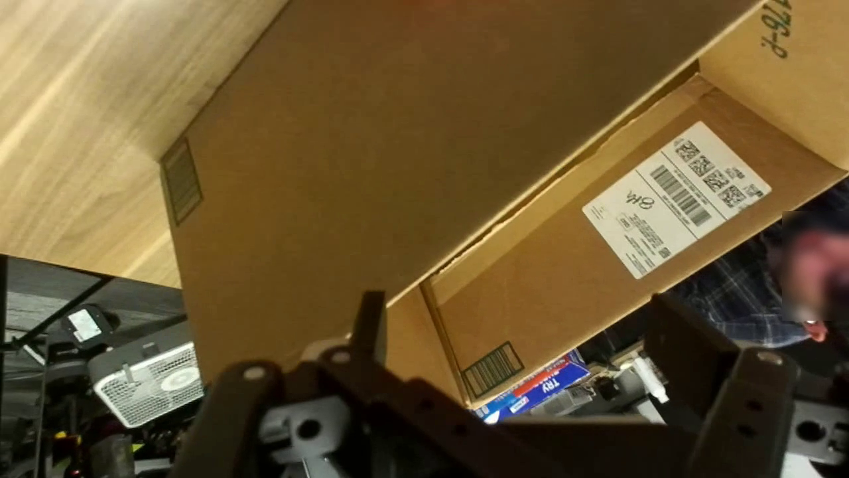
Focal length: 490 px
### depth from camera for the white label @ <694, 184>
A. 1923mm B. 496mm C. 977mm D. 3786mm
B

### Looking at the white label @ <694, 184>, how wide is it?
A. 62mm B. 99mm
B

